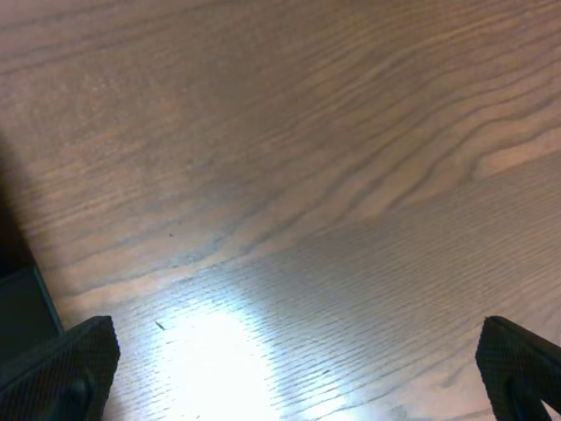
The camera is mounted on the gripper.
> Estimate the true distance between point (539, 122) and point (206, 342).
34 centimetres
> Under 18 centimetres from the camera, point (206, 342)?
No
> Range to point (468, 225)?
32 centimetres
